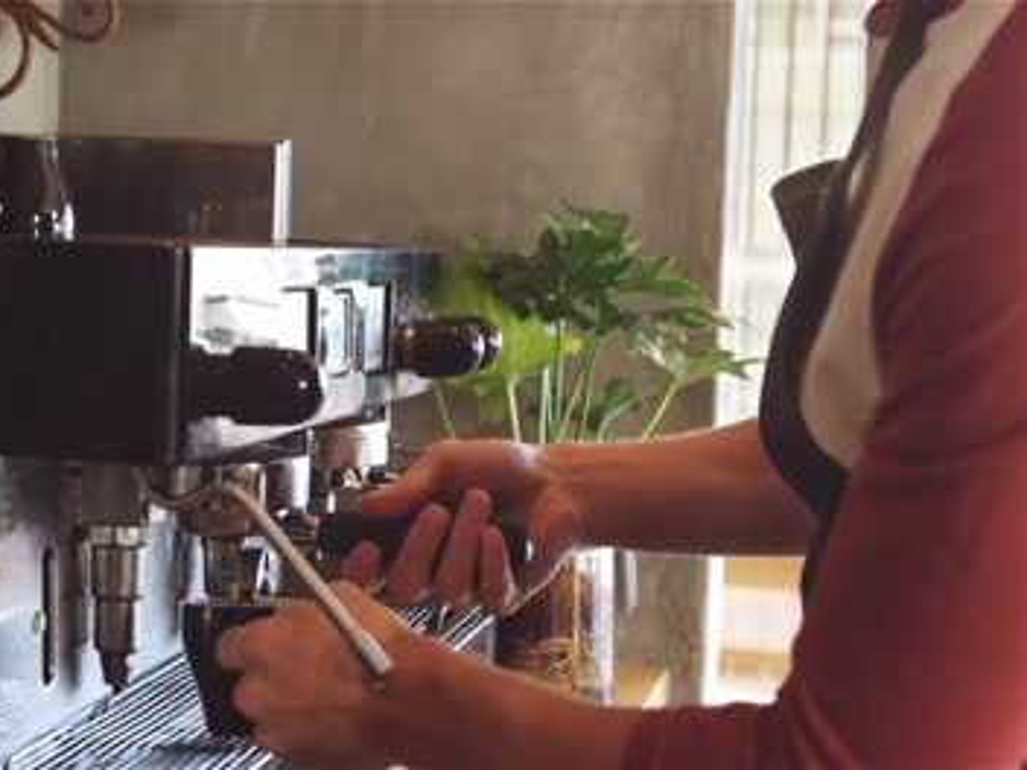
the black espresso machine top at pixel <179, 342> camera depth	161 centimetres
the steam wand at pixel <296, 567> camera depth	141 centimetres
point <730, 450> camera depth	180 centimetres
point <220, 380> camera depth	162 centimetres
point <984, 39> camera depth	141 centimetres
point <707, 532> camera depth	180 centimetres
